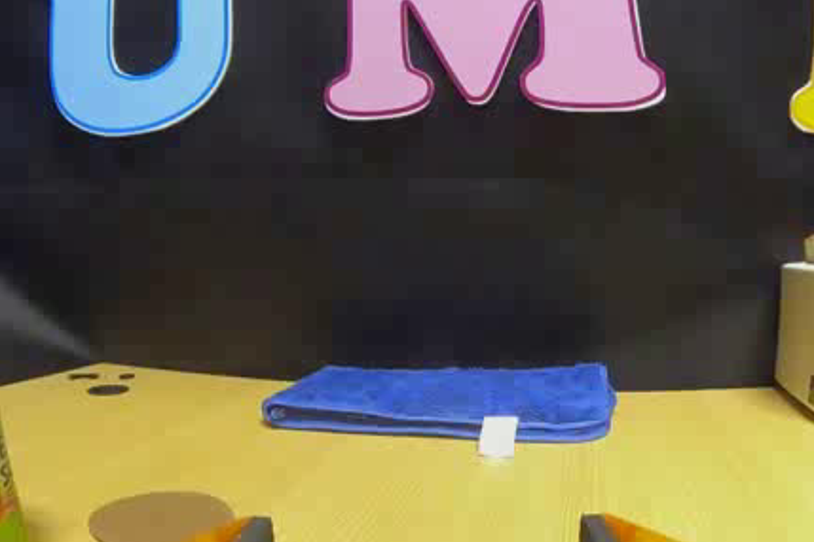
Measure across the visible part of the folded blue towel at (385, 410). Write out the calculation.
True size ≈ 36.6 cm
Opposite edges: (262, 412), (613, 409)
Size in pixels = √((613 - 262)² + (412 - 409)²) = 351 px
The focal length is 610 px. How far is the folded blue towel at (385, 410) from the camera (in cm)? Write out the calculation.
Distance from the camera = focal length × true size / size in pixels = 610 × 36.6 / 351 = 63.6 cm
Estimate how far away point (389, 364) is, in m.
0.775
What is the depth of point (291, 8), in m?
0.667
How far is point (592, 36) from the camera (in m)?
0.614
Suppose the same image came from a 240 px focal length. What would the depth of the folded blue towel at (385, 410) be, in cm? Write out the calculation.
Distance from the camera = focal length × true size / size in pixels = 240 × 36.6 / 351 = 25.0 cm
